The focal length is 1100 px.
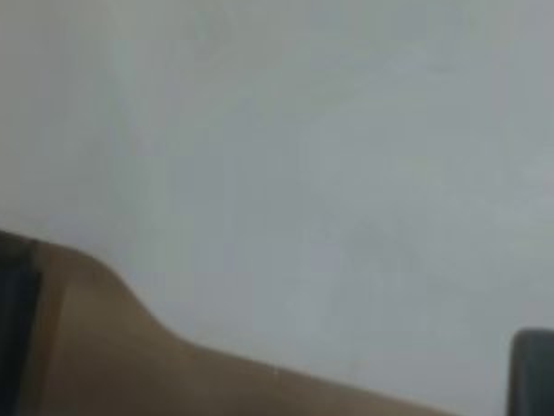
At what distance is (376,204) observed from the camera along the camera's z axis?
46.0 centimetres

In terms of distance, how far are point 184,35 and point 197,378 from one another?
89.3cm

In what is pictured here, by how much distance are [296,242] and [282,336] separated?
1.55 inches

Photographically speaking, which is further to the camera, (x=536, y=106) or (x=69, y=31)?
(x=69, y=31)

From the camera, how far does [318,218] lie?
1.520ft

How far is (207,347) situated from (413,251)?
94mm

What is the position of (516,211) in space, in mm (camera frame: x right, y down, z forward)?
(98, 1, 449)

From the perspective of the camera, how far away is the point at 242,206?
0.470m

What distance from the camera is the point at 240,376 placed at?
1321mm

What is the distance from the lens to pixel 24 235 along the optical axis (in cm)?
48.6

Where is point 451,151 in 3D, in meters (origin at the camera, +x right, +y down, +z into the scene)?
(0.072, -0.023, 0.457)

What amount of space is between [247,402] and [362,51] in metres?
0.898

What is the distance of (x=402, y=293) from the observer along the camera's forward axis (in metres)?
0.453

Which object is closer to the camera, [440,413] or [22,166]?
[440,413]

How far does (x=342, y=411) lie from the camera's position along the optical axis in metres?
1.293

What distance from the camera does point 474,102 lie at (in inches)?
18.03

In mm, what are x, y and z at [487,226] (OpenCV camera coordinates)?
(86, 7, 450)

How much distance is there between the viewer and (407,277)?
454mm

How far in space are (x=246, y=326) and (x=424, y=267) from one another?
0.255 feet

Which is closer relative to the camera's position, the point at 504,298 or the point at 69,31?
the point at 504,298

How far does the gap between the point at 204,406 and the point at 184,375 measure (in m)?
0.043
